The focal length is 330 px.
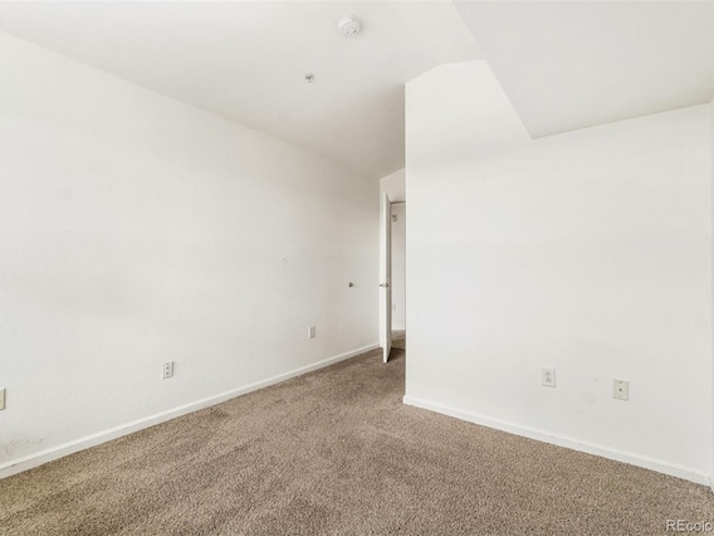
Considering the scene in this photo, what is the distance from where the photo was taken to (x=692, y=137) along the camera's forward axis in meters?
1.67

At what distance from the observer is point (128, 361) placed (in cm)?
205

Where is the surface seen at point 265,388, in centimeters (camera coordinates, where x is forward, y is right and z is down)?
(284, -80, 104)

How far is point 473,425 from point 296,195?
95.8 inches

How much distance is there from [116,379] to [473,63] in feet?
10.1

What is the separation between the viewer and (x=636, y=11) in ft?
3.57

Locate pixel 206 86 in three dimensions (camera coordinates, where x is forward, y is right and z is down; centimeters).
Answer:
(220, -102, -123)

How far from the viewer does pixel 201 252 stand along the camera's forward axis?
2.45 metres

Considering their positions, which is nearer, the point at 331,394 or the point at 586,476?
the point at 586,476

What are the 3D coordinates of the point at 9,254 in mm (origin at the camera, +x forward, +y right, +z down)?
(1610, -1764, -67)

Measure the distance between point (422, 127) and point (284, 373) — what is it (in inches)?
94.8

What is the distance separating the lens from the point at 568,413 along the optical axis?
6.38 feet

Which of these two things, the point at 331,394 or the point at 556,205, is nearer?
the point at 556,205

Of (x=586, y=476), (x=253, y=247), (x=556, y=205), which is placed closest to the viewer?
(x=586, y=476)

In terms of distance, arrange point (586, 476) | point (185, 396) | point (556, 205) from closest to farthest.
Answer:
point (586, 476) < point (556, 205) < point (185, 396)

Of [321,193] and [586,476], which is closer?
[586,476]

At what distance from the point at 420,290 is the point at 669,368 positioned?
54.3 inches

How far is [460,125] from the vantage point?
90.9 inches

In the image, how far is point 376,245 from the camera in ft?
13.9

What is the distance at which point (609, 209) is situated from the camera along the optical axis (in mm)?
1840

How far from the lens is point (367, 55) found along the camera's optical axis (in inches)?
81.6

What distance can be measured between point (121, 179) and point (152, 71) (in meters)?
0.69

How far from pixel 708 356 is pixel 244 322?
2849mm
